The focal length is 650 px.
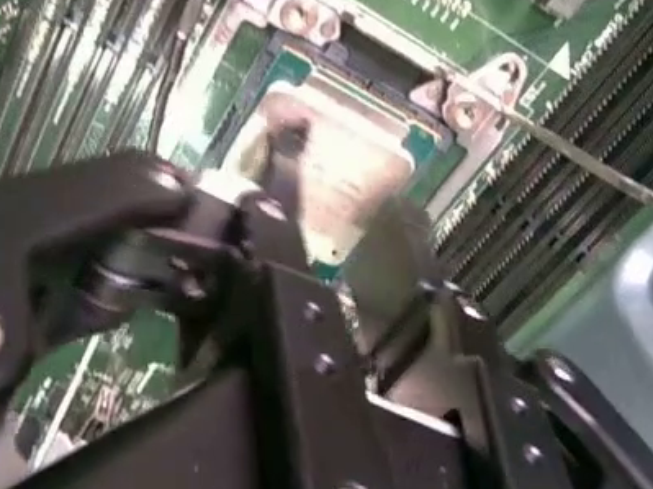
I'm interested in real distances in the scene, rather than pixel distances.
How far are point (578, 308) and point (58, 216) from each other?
158 millimetres

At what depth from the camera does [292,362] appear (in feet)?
0.266

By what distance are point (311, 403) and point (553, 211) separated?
0.409ft

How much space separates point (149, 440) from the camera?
0.069m

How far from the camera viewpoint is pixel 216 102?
0.515 ft

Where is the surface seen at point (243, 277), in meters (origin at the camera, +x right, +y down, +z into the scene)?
(-0.014, 0.005, 0.105)

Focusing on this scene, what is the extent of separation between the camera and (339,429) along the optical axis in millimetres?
75

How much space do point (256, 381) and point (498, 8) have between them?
109 mm

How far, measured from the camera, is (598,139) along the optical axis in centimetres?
16.6

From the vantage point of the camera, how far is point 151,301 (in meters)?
0.107

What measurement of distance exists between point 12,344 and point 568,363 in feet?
0.330

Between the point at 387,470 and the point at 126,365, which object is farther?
the point at 126,365

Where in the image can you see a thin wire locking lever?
(621, 183)

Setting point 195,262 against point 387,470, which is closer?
point 387,470

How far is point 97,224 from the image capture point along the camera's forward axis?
0.302 ft

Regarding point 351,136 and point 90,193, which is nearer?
point 90,193

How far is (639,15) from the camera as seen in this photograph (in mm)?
152

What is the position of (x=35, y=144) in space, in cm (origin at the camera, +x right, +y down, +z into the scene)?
(-7.4, -2.5, 15.9)
